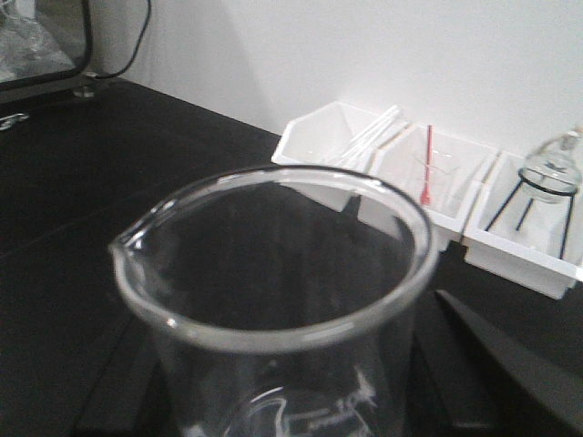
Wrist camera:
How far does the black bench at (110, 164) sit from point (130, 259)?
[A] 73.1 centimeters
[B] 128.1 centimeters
A
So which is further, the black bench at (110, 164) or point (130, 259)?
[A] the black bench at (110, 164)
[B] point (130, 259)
A
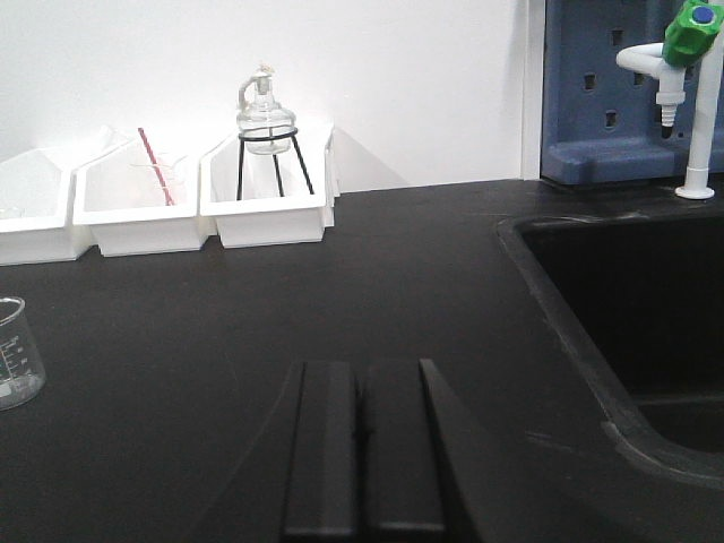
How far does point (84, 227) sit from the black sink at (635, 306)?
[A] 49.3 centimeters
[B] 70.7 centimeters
B
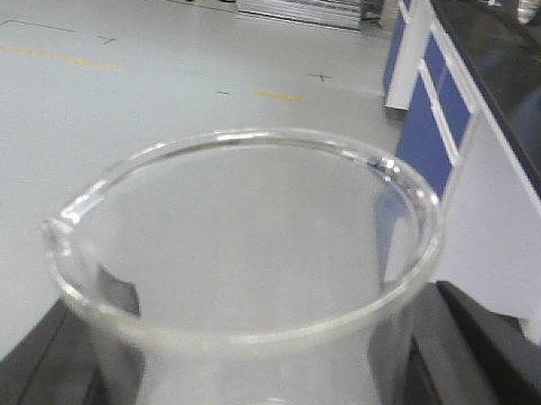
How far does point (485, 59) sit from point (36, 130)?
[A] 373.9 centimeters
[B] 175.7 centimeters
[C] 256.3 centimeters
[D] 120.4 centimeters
B
